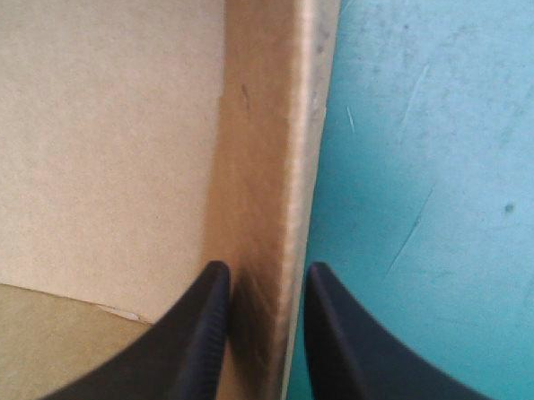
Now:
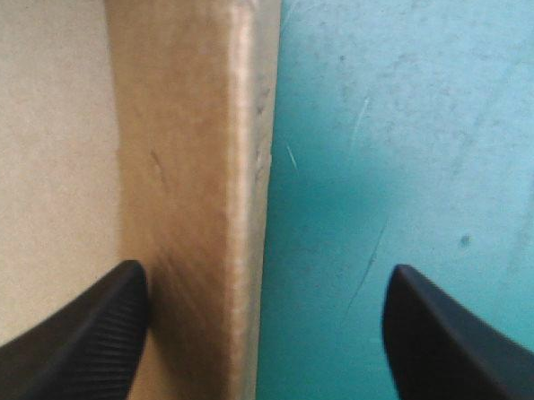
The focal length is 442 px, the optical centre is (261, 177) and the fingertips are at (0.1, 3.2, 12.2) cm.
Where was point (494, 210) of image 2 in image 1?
out of view
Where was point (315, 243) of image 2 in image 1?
[363, 201]
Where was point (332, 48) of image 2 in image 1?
[398, 17]
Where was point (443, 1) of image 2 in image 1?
out of view
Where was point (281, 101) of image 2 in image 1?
[346, 64]
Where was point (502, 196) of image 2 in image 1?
out of view
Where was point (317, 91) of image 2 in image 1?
[380, 56]
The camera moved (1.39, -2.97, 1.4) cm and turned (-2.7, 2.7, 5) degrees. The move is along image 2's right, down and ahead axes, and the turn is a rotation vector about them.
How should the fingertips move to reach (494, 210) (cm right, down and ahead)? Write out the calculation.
Match in image 1: out of view, so can't triangulate
Estimated depth ~ 17.5 cm
Right of the camera = (x - centre x) * depth / focal length = (494 - 261) * 17.5 / 442 = 9.2 cm
Down from the camera = (y - centre y) * depth / focal length = (210 - 177) * 17.5 / 442 = 1.3 cm
From the fingertips = (right, down, depth) - fingertips = (9.2, 1.3, 17.5) - (0.1, 3.2, 12.2) = (9.1, -1.9, 5.3) cm
Between the fingers? no
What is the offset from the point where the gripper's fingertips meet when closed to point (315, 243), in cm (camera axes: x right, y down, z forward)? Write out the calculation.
Match in image 1: (363, 201)
Lens distortion: small
Corrected for the turn = (363, 201) rotated by (2.7, -2.7, -5) degrees = (342, 172)
Parallax in y = 172 - 243 = -71 px
Pixels from centre = 172 - 177 = -5 px
Depth = (focal length * move down - pixels from centre * move ahead) / parallax = (442 * (-2.97) - (-5) * 1.4) / (-71) = (-1312.74 - (-7)) / (-71) = -1305.74 / (-71) = 18.4 cm
Right of the camera = (x - centre x) * depth / focal length = (315 - 261) * 18.4 / 442 = 2.2 cm
Down from the camera = (y - centre y) * depth / focal length = (243 - 177) * 18.4 / 442 = 2.7 cm
From the fingertips = (right, down, depth) - fingertips = (2.2, 2.7, 18.4) - (0.1, 3.2, 12.2) = (2.1, -0.5, 6.2) cm
Between the fingers? no
